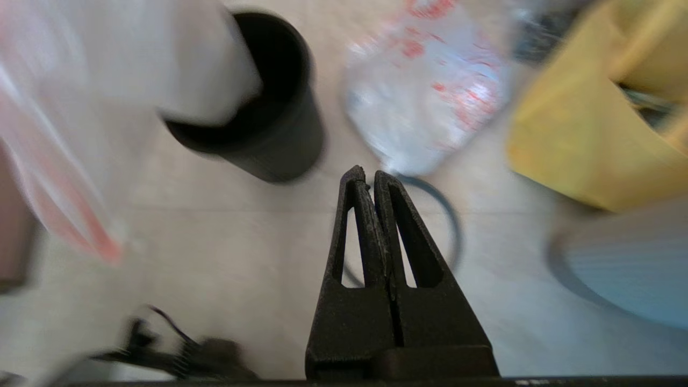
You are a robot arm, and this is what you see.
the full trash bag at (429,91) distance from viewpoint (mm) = 674
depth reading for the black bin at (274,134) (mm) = 500
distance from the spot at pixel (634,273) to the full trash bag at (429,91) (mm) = 437
